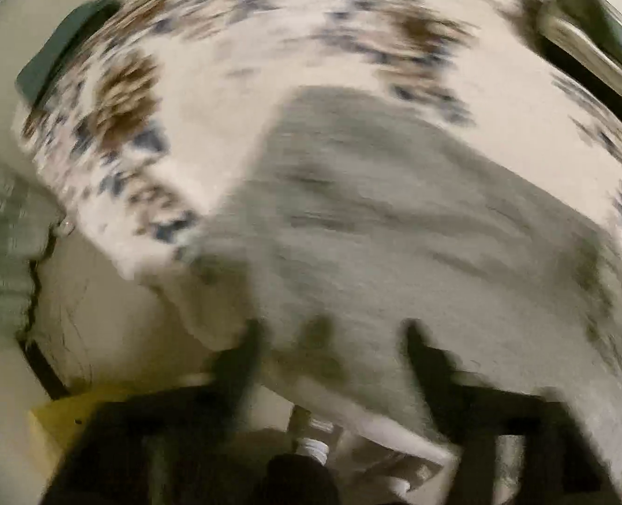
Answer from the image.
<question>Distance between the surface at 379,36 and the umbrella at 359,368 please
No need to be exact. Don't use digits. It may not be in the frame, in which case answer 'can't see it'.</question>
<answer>can't see it</answer>
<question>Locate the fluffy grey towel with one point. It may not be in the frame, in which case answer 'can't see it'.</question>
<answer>422,235</answer>
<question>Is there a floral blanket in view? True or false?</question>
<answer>true</answer>
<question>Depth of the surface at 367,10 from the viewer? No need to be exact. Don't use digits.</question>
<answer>one hundred ninety millimetres</answer>
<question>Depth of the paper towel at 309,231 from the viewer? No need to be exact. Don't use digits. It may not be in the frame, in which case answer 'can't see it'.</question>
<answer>can't see it</answer>
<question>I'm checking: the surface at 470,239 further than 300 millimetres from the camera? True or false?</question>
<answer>false</answer>
